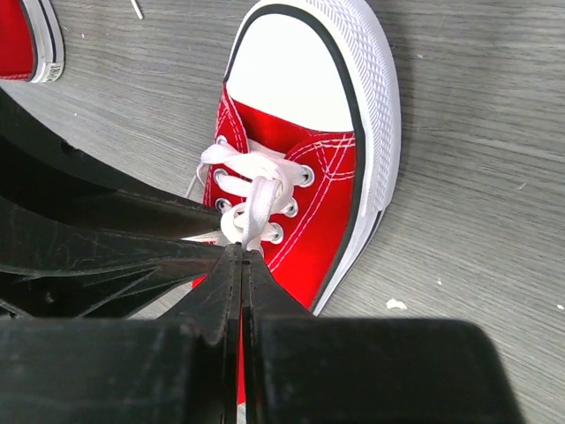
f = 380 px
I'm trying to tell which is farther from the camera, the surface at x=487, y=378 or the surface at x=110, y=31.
The surface at x=110, y=31.

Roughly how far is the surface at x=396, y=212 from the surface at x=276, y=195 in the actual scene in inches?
Around 2.5 inches.

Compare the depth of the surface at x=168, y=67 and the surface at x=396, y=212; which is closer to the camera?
The surface at x=396, y=212.

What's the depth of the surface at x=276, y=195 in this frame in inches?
Around 6.3 inches.

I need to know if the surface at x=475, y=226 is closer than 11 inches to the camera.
Yes.

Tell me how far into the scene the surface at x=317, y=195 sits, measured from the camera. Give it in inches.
Around 6.5 inches.

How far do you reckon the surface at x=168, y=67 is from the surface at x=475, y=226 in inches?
Around 8.2 inches.

